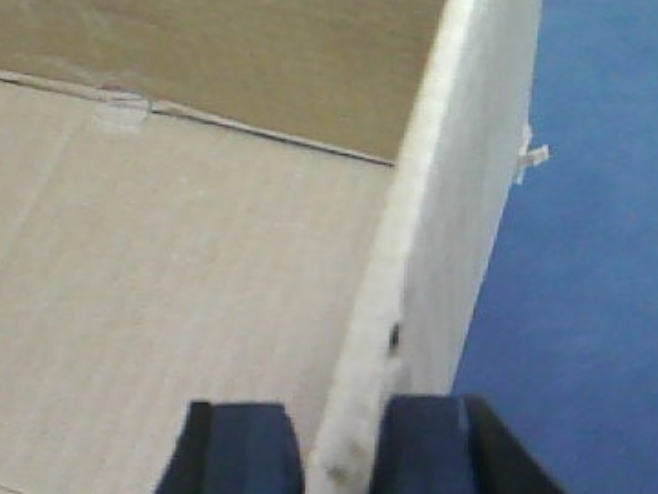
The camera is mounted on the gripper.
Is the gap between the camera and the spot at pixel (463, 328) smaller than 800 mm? Yep.
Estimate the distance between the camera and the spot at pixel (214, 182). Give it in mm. 333 mm from the camera.
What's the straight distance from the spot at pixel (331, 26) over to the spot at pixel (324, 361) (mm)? 110 mm
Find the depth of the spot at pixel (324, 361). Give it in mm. About 304 mm.
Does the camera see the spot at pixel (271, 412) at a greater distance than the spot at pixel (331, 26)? Nope.
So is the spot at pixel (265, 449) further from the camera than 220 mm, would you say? Nope.
